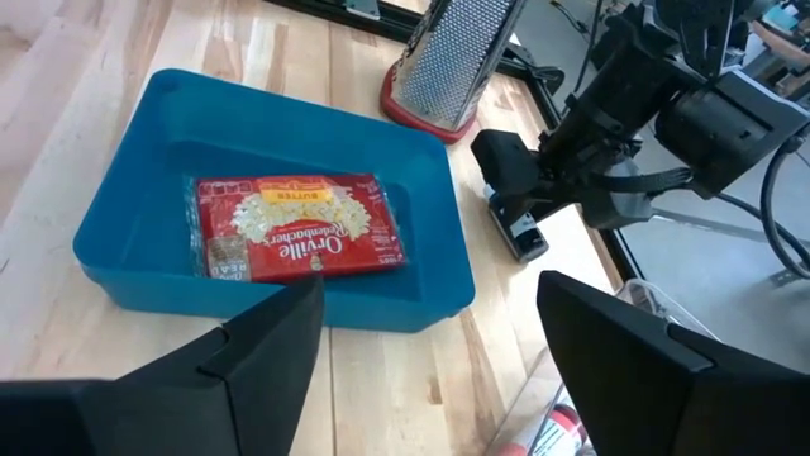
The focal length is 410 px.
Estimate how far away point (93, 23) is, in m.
0.408
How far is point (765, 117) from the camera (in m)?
0.271
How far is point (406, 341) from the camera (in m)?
0.338
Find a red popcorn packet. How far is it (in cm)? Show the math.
Location: (304, 228)
Edge pixels: (200, 232), (395, 222)
Span in the image = sqrt((395 - 200)^2 + (232 - 222)^2) = 195 px
Real span: about 16.1 cm
Depth = focal length * real span / span in the image = 410 * 16.1 / 195 = 33.9 cm
